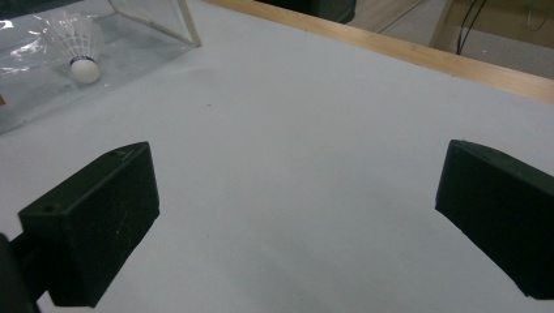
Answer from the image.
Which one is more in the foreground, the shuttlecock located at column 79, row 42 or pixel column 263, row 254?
Pixel column 263, row 254.
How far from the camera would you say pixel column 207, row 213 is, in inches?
8.0 in.
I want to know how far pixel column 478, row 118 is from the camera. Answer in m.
0.268 m.
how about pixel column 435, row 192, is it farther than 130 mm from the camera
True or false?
True.
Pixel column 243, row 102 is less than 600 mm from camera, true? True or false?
True.
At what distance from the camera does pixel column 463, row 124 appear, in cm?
26.3 cm.
